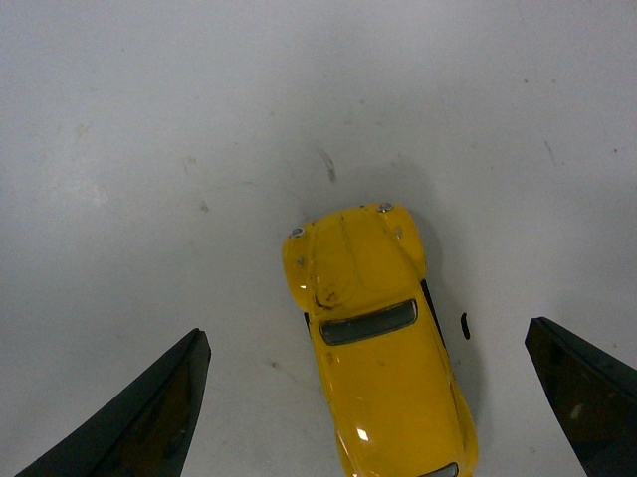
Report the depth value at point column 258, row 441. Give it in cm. 15.0 cm
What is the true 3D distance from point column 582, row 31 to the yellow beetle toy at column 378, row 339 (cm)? 14.7 cm
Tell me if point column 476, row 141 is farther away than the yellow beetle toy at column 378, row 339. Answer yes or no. yes
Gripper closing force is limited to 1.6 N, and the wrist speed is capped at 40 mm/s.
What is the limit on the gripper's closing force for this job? The closing force is limited to 1.6 N.
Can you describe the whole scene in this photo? A yellow toy car lies on a pale, scuffed surface, seen from above and cut off by the bottom edge of the photo. Two dark gripper fingers reach in from the lower left and lower right, one on each side of the car. Small dark specks and marks are scattered over the surface.
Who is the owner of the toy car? The photo can't tell.
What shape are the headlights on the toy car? Round
